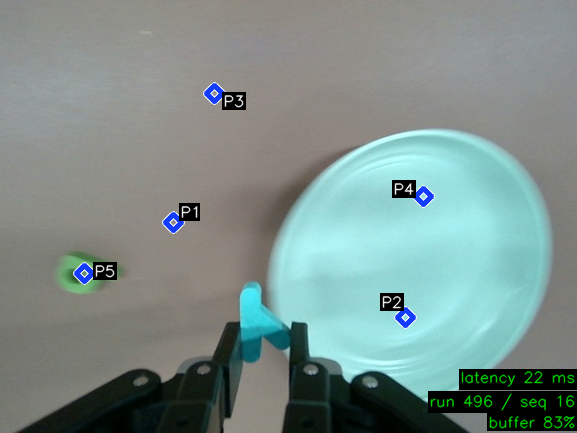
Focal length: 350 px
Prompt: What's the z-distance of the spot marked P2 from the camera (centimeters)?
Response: approx. 26.4 cm

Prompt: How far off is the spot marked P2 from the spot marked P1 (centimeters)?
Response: approx. 18.3 cm

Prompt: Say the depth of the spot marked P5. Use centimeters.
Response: approx. 22.7 cm

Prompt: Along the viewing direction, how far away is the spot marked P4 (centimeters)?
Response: approx. 24.5 cm

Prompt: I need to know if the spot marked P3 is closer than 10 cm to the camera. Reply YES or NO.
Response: NO

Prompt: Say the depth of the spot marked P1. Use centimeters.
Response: approx. 22.9 cm

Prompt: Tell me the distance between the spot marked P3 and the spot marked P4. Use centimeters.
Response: approx. 15.7 cm

